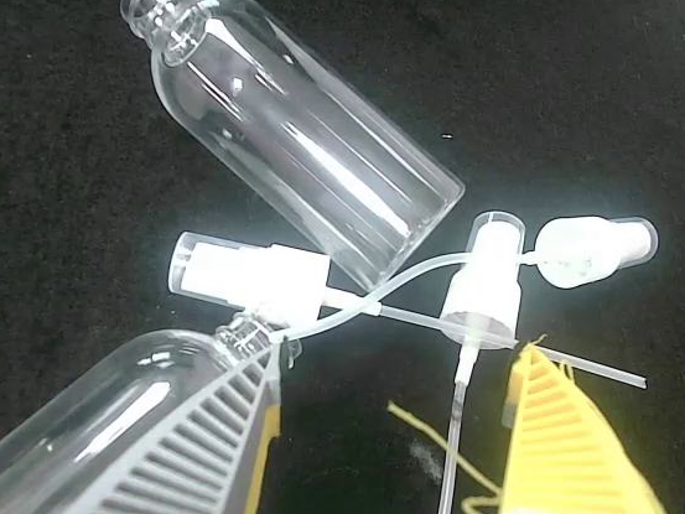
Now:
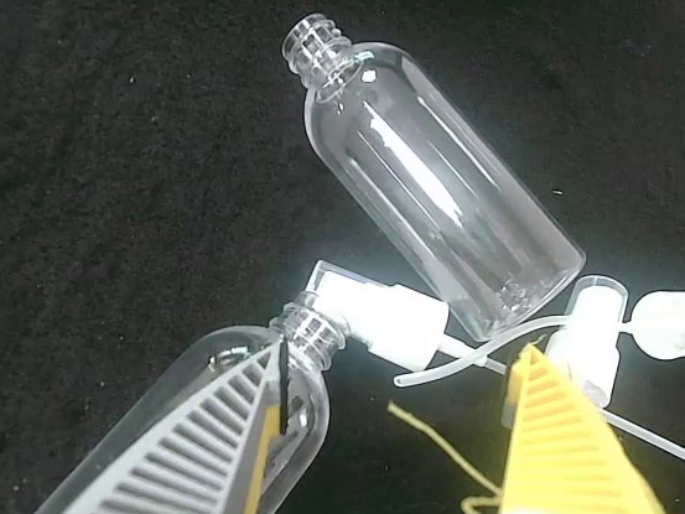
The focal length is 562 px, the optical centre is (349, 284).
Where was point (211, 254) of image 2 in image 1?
[70, 239]
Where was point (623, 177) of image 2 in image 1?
[513, 115]
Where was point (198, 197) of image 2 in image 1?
[51, 181]
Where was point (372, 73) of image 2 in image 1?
[219, 23]
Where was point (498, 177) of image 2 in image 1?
[365, 116]
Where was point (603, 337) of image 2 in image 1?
[504, 271]
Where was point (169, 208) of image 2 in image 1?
[17, 196]
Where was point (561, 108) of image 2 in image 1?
[442, 52]
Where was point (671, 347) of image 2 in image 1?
[576, 274]
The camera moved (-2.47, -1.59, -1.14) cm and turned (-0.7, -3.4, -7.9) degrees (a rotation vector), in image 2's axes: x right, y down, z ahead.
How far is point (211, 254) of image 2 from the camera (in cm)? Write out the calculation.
In image 1: (70, 239)
Lens distortion: small
Corrected for the turn = (70, 239) rotated by (0.7, 3.4, 7.9) degrees = (119, 199)
Shift in x = 119 - 211 = -92 px
Pixels from centre = 119 - 349 = -230 px
Depth = (focal length · move right - pixels from centre · move ahead) / shift = (562 · (-2.47) - (-230) · (-1.14)) / (-92) = (-1388.14 - 262.2) / (-92) = -1650.34 / (-92) = 17.9 cm
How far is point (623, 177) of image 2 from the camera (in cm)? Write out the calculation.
In image 1: (513, 115)
Lens distortion: small
Corrected for the turn = (513, 115) rotated by (0.7, 3.4, 7.9) degrees = (573, 131)
Shift in x = 573 - 623 = -50 px
Pixels from centre = 573 - 349 = 224 px
Depth = (focal length · move right - pixels from centre · move ahead) / shift = (562 · (-2.47) - 224 · (-1.14)) / (-50) = (-1388.14 - (-255.36)) / (-50) = -1132.78 / (-50) = 22.7 cm
